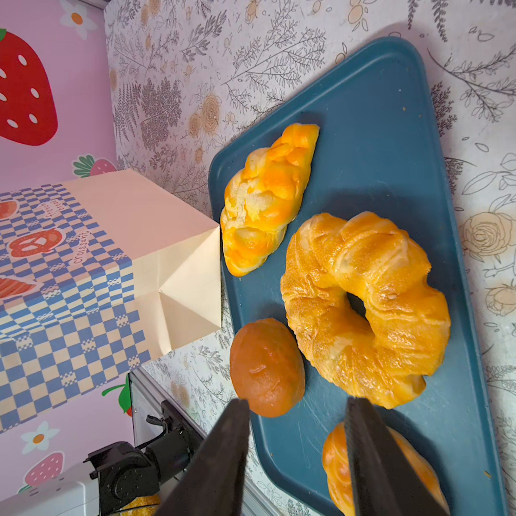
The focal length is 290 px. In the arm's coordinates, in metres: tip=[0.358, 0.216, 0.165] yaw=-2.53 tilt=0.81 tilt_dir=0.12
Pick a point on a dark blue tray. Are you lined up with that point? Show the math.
Dark blue tray: pixel (377, 162)
Going straight down, the gripper lands at: (419, 328)
Gap right in the picture ≈ -0.051 m
Gap up in the picture ≈ 0.103 m
Picture right, in the arm's axes = (cos(yaw), sin(yaw)) = (cos(-2.53), sin(-2.53)) = (-0.819, -0.574)
Picture up, in the arm's axes = (-sin(yaw), cos(yaw)) = (0.574, -0.819)
Move = gap right * picture right + gap up * picture up = -0.051 * (-0.819, -0.574) + 0.103 * (0.574, -0.819) = (0.101, -0.055) m
New position = tip + move = (0.358, 0.216) + (0.101, -0.055) = (0.459, 0.161) m
Distance to move = sqrt(0.101^2 + (-0.055)^2) = 0.115 m
Lined up (within 0.02 m)? 0.115 >= 0.02, so no
